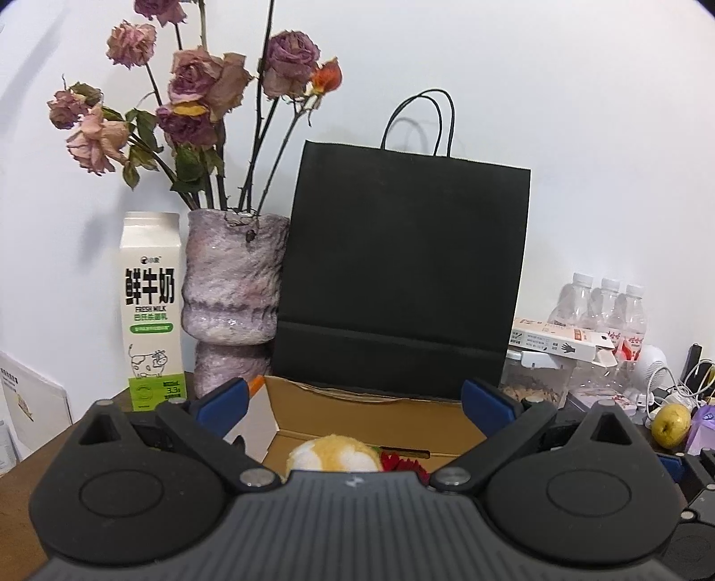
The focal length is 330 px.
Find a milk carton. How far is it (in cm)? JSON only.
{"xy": [150, 249], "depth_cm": 30.1}
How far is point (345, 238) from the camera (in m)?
0.337
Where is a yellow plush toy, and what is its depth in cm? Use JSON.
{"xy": [334, 452], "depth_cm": 17.7}
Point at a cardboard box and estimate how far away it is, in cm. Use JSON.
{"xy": [537, 335], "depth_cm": 33.9}
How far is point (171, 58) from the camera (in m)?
0.405
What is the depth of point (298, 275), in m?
0.344
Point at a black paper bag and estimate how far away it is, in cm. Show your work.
Pixel: (405, 249)
Edges: (285, 252), (518, 285)
Size in pixels = √((518 - 285)² + (285 - 252)²) = 235 px
Actual size ≈ 24.5 cm
Distance = focal length × actual size / size in pixels = 330 × 24.5 / 235 = 34.4 cm
